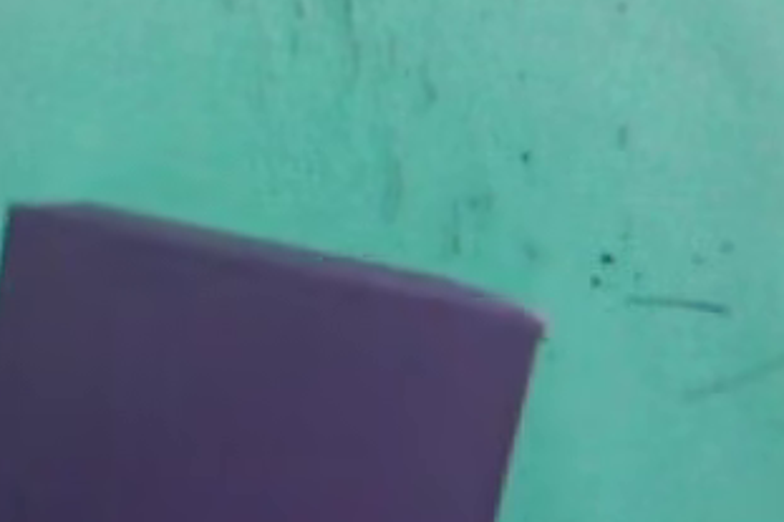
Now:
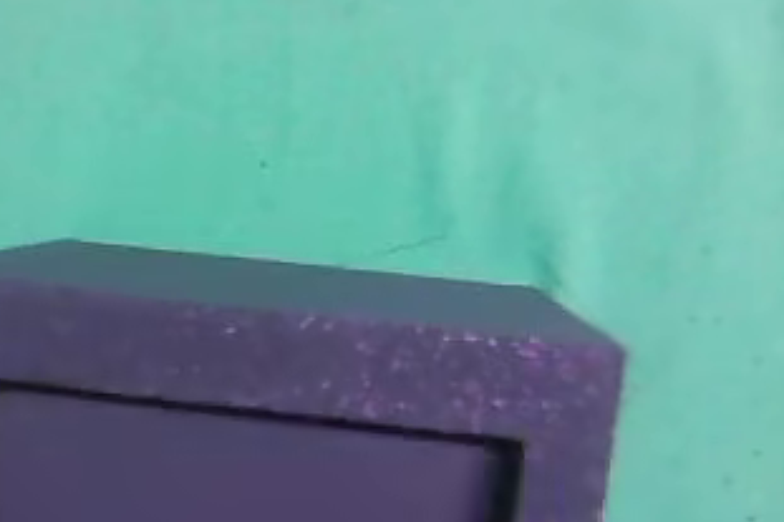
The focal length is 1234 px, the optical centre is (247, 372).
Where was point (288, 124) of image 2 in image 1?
out of view
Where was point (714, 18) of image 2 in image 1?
out of view
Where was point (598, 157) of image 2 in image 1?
out of view
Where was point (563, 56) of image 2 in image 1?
out of view
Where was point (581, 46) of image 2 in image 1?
out of view
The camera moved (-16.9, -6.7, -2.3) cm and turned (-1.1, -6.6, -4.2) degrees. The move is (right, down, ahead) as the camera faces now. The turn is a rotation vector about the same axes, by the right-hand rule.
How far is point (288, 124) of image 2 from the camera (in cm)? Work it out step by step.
In image 1: out of view, so can't triangulate
Depth ≈ 21.1 cm
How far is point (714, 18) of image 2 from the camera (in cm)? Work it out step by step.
In image 1: out of view, so can't triangulate
Depth ≈ 20.0 cm
